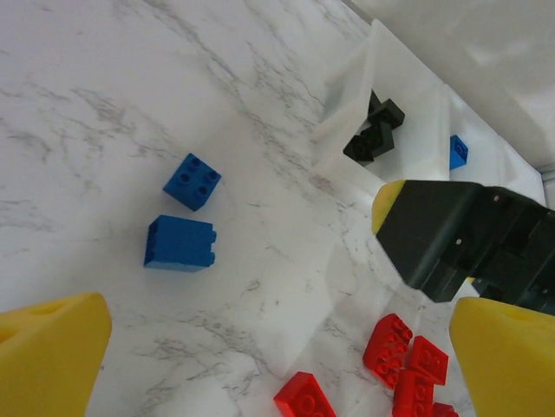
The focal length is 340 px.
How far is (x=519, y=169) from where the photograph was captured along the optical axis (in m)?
0.49

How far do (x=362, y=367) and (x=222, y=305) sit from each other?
157 mm

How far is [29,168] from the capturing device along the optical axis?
0.22 metres

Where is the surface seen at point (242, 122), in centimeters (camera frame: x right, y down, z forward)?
(-3.3, -8.0, 32.5)

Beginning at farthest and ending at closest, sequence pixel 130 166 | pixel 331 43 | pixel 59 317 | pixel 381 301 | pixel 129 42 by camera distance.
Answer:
pixel 331 43 > pixel 381 301 > pixel 129 42 > pixel 130 166 > pixel 59 317

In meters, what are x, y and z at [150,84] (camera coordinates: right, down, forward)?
(-0.106, -0.102, 0.283)

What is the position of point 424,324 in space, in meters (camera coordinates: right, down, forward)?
(0.171, 0.136, 0.390)

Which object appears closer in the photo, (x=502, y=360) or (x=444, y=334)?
(x=502, y=360)

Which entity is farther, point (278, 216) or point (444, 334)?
point (444, 334)

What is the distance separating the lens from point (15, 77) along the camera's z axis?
229 millimetres

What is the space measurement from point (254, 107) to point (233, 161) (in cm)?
6.8

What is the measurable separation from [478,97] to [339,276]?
1.652 feet

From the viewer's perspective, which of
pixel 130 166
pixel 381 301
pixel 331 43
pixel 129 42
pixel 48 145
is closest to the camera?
pixel 48 145

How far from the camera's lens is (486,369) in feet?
0.27

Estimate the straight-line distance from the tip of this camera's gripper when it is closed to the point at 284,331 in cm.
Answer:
20.8

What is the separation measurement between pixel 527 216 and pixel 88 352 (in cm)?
17.8

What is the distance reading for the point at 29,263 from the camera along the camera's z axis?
20.5 centimetres

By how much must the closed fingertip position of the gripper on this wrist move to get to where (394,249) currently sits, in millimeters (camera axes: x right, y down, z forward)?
(62, -7, 86)

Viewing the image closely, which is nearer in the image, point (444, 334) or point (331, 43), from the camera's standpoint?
point (444, 334)

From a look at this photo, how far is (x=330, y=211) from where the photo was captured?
0.36 m

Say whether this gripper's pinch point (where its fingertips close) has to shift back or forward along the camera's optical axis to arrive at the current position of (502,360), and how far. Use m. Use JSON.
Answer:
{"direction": "back", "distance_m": 0.018}

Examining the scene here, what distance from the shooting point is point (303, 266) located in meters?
0.32

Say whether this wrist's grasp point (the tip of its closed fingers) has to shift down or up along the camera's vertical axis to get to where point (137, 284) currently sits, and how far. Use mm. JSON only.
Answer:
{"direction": "down", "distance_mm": 24}

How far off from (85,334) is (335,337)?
269 millimetres

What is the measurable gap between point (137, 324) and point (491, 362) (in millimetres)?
211

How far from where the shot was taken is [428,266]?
0.549ft

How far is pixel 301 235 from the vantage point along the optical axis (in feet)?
1.07
